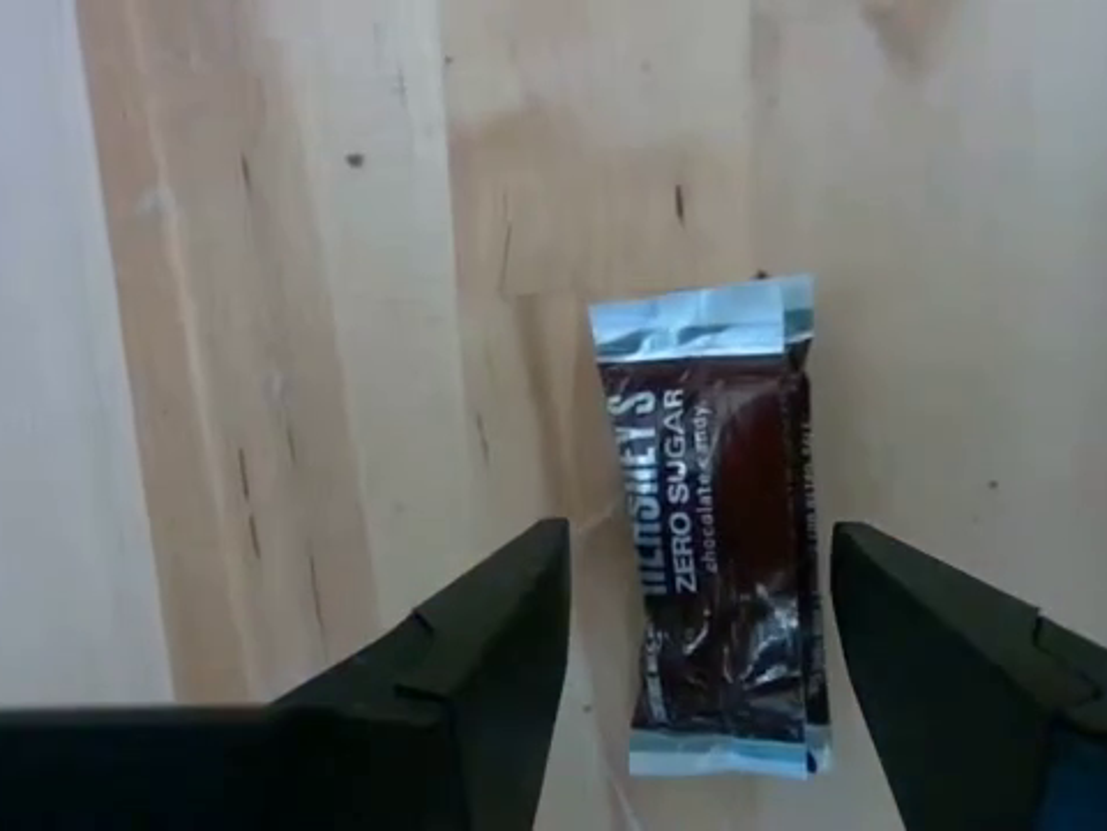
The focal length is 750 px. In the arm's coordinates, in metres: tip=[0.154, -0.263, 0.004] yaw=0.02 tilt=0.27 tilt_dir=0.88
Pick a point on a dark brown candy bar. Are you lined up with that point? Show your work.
Dark brown candy bar: at (716, 543)
Going straight down, the gripper lands at: (705, 552)
Error right in the picture ~ 0.000 m
Error up in the picture ~ 0.003 m
Picture right, in the arm's axes = (cos(yaw), sin(yaw)) = (cos(0.02), sin(0.02)) = (1.000, 0.020)
Picture up, in the arm's axes = (-sin(yaw), cos(yaw)) = (-0.020, 1.000)
Move = error right * picture right + error up * picture up = 0.000 * (1.000, 0.020) + 0.003 * (-0.020, 1.000) = (0.000, 0.003) m
Target = tip + move = (0.154, -0.263) + (0.000, 0.003) = (0.154, -0.260) m
Distance to move = sqrt(0.000**2 + 0.003**2) = 0.003 m
Lined up (within 0.02 m)? 0.003 < 0.02, so yes
